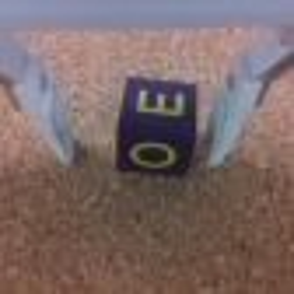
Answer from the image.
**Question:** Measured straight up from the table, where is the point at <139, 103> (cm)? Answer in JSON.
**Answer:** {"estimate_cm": 3.4}

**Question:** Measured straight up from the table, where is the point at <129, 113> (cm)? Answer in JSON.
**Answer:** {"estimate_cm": 3.4}

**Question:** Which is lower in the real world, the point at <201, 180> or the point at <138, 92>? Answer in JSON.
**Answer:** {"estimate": "point at <201, 180>"}

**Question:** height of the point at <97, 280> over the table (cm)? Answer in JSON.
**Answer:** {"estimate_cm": 0.0}

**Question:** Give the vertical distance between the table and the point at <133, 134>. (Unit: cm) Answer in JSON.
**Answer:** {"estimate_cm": 2.9}

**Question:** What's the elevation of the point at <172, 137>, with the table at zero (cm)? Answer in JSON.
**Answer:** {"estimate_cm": 3.0}

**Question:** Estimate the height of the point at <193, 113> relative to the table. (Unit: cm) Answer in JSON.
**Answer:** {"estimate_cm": 3.4}

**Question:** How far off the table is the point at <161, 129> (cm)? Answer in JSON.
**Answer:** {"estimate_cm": 3.2}

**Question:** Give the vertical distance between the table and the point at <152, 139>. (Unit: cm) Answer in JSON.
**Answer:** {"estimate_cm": 2.7}

